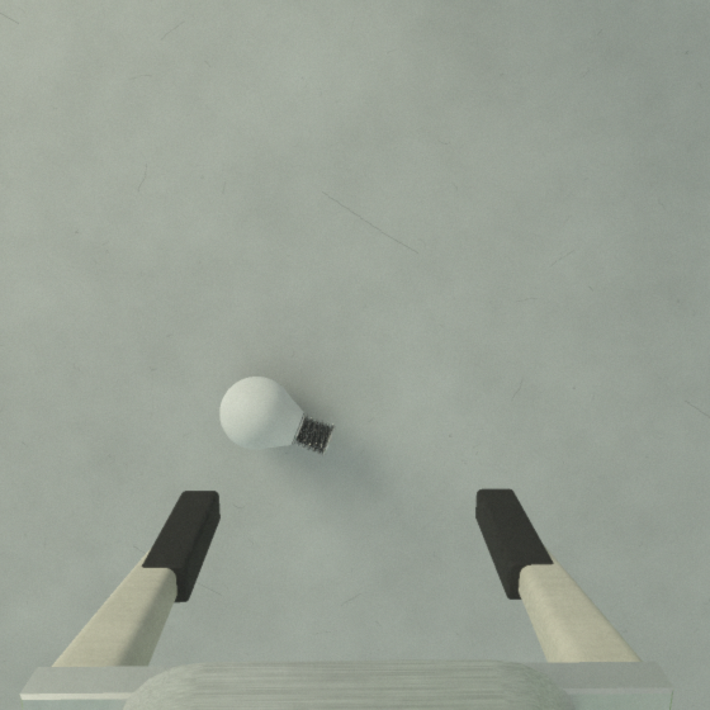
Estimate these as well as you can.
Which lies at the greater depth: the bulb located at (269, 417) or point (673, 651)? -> Point (673, 651).
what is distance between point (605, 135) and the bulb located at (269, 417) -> 8.1 in.
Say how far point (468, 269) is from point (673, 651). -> 9.5 in.
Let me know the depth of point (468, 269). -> 12.1 in.
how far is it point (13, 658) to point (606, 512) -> 13.1 in.
